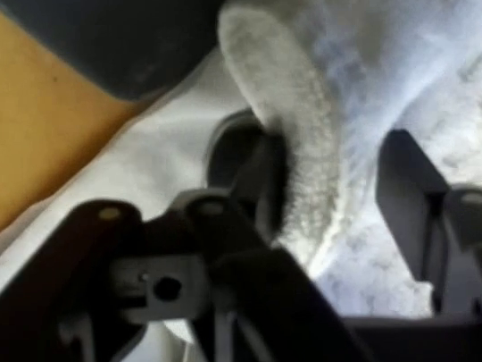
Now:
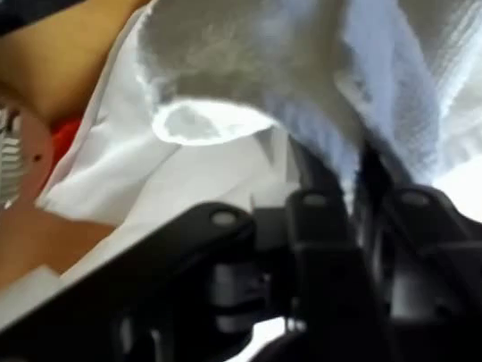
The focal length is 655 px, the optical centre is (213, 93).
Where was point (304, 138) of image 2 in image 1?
moved
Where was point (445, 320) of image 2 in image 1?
on the gripper
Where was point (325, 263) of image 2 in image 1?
on the gripper
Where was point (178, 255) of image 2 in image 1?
on the gripper
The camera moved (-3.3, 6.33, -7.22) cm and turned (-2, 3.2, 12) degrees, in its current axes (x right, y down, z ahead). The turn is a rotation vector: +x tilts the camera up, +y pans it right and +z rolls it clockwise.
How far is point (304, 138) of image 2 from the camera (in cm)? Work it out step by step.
In image 1: it moved, so can't triangulate
Depth ≈ 14.7 cm
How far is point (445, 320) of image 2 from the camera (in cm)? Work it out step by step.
In image 1: it moves with the camera, so can't triangulate
Depth ≈ 9.8 cm
